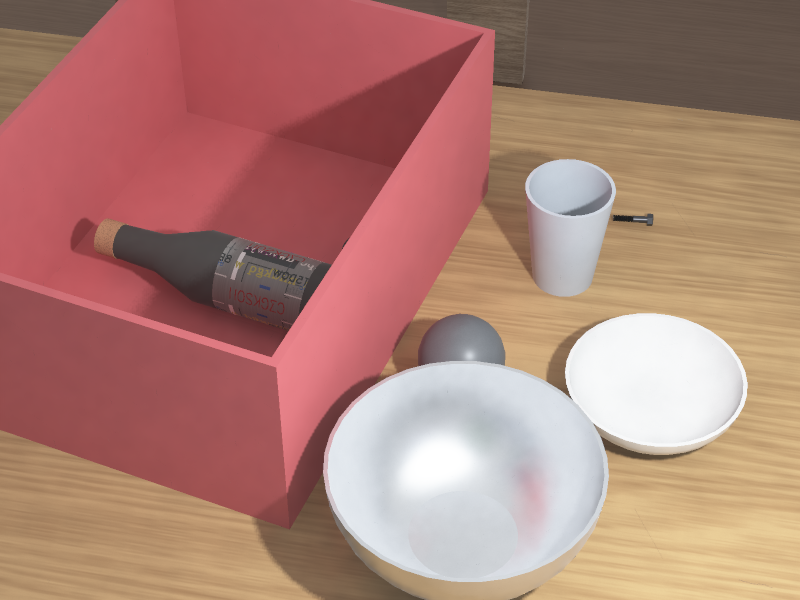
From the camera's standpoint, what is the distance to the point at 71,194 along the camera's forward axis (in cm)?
135.6

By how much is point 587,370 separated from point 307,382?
249 mm

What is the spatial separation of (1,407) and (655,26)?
2.174 meters

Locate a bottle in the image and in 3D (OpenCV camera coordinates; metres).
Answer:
(220,270), at (-0.140, -0.023, 1.291)

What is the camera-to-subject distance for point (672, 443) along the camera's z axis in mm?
1186

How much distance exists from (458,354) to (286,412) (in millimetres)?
171

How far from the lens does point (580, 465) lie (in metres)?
1.160

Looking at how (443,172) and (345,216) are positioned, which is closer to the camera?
(443,172)

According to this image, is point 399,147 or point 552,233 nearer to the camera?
point 552,233

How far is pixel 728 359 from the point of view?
1253 millimetres

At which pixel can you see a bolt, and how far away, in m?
(635, 219), 1.405 m

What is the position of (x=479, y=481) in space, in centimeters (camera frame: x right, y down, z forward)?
(5.8, 13.2, 120.3)

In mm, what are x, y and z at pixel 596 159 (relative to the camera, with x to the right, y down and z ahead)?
(175, -125, 1472)

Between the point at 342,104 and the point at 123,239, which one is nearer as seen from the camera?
the point at 123,239

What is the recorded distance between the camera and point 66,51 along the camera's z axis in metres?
1.590

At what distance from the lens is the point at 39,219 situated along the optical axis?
1.319 meters

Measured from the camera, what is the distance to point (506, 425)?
1.201 metres

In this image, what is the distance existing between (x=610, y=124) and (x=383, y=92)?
0.231 meters

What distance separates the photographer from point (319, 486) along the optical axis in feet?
3.965
